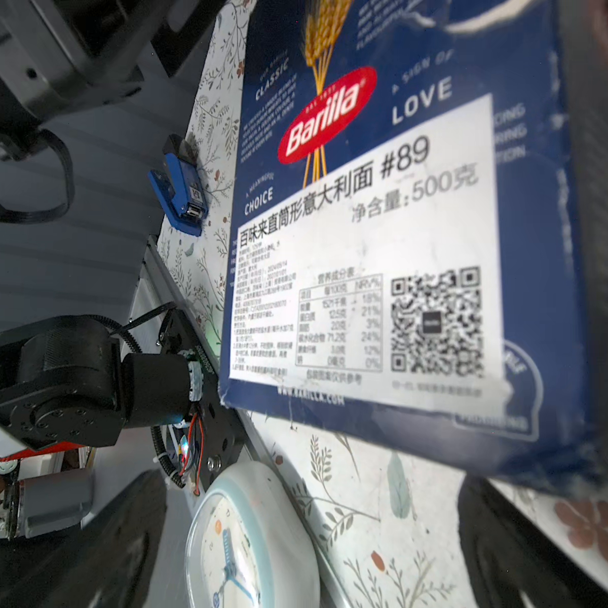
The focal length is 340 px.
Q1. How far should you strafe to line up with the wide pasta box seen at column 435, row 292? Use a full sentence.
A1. Lining my fingers up with the wide pasta box seen at column 435, row 292 takes a sideways move of 3.1 centimetres to the right.

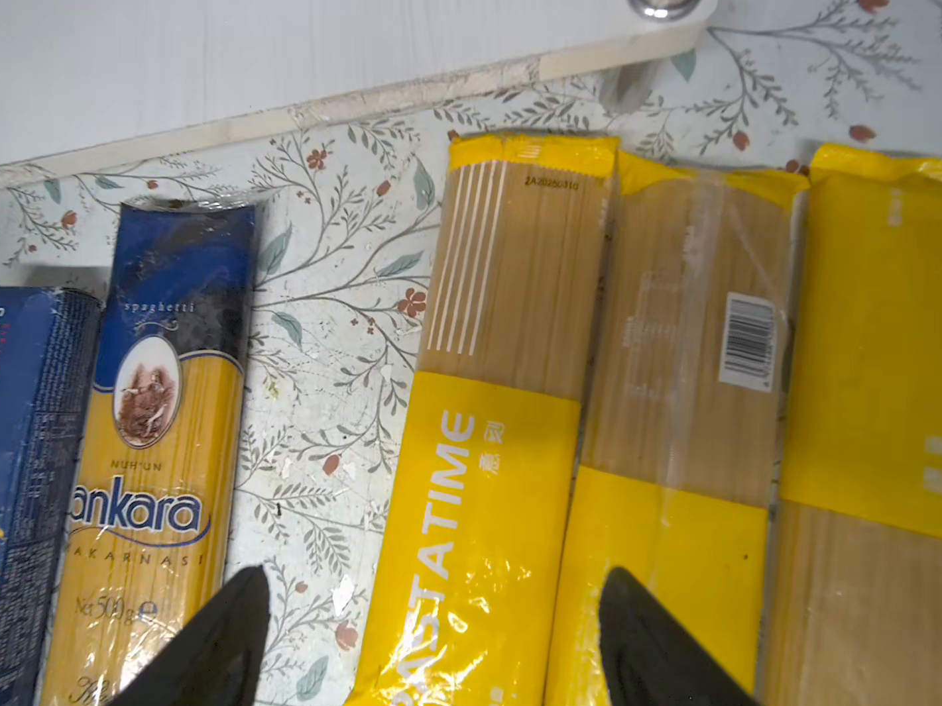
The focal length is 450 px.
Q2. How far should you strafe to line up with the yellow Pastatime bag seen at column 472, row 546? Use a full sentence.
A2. Lining my fingers up with the yellow Pastatime bag seen at column 472, row 546 takes a sideways move of 1.9 centimetres to the right.

